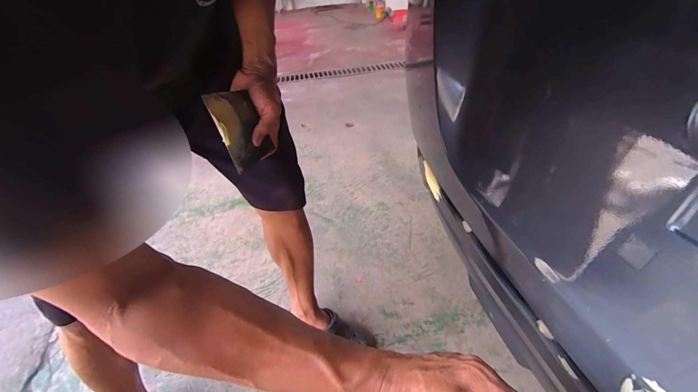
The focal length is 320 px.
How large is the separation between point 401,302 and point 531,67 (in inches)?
31.36

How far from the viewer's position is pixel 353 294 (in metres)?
0.98

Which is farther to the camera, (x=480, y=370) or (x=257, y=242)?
(x=257, y=242)

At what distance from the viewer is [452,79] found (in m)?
0.36

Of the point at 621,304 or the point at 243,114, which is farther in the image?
the point at 243,114

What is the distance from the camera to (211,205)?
4.742 ft

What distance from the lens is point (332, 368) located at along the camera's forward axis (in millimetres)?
262

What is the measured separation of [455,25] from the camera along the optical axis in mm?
342

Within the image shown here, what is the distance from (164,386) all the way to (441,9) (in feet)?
3.36

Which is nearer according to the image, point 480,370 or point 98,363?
point 480,370

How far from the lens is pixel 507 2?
28.9 cm

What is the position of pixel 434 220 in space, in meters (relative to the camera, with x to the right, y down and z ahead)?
(0.322, 0.091, 1.214)

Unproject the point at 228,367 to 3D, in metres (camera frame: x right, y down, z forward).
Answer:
(-0.095, 0.136, 0.256)

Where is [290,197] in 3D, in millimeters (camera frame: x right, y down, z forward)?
(-111, 2, 614)

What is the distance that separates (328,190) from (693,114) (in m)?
1.29

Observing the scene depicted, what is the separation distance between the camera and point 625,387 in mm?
205

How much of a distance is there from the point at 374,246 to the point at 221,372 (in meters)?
0.90

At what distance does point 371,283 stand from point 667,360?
0.85 meters

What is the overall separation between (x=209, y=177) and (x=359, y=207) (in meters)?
0.85

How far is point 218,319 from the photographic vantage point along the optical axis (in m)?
0.26

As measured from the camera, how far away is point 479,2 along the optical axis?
31.4 cm

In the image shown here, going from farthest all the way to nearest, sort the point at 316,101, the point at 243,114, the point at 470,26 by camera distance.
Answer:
the point at 316,101 > the point at 243,114 > the point at 470,26

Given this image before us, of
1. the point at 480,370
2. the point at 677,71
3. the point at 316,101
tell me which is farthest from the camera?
the point at 316,101
